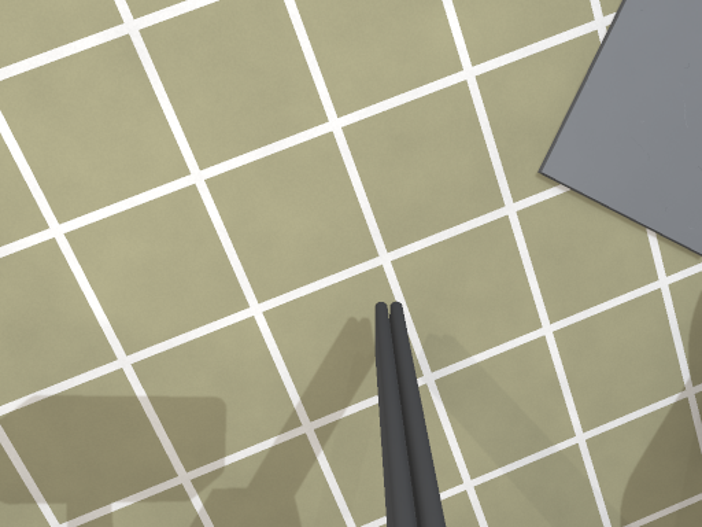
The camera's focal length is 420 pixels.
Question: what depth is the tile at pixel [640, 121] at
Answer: Roughly 16.2 cm

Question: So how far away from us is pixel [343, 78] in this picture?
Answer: Roughly 15.2 cm

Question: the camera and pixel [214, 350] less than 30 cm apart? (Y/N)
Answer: Y

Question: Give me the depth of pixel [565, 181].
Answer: Roughly 16.3 cm

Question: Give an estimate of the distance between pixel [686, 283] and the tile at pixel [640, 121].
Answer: Roughly 7.1 cm

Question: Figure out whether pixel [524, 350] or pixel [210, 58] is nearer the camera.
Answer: Pixel [210, 58]

